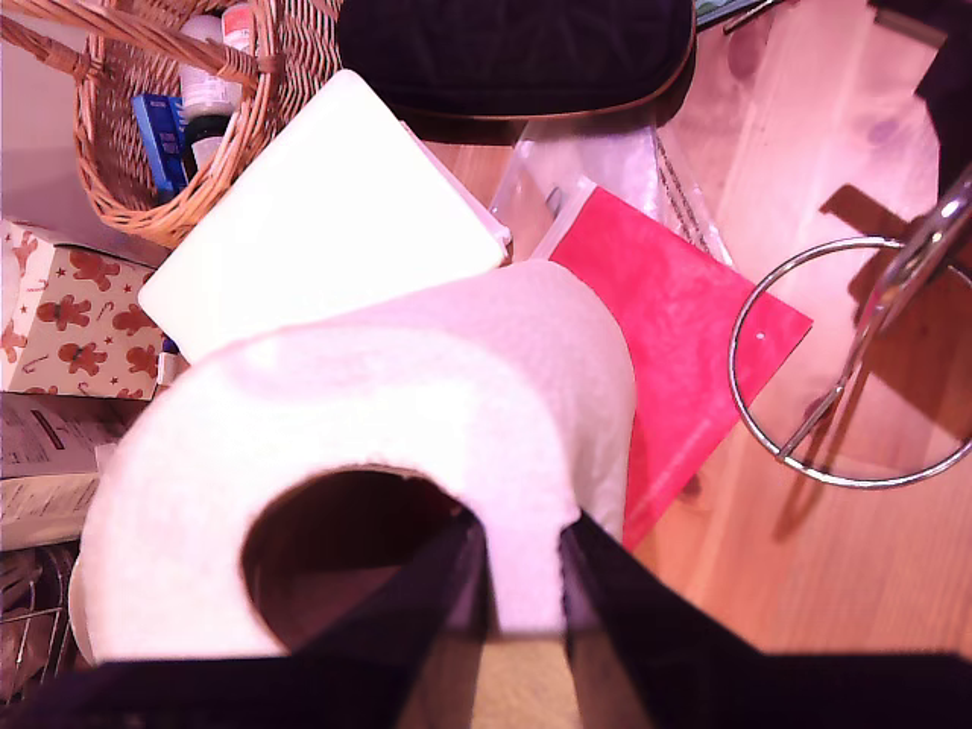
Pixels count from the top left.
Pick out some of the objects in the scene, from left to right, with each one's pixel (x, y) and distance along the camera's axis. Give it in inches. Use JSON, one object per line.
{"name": "metal wire basket", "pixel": [41, 614], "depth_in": 22.9}
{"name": "white cardboard box", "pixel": [49, 471], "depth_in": 20.5}
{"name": "gingerbread print box", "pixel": [75, 324], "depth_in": 20.4}
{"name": "wicker basket", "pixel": [134, 47], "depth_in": 20.6}
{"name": "blue small box", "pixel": [158, 117], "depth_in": 20.8}
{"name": "white bottle", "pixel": [202, 93], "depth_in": 20.5}
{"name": "white cardboard box", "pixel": [342, 211], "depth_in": 16.7}
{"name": "clear plastic bag", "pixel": [555, 166], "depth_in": 18.2}
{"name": "red plastic envelope", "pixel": [676, 307], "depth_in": 16.6}

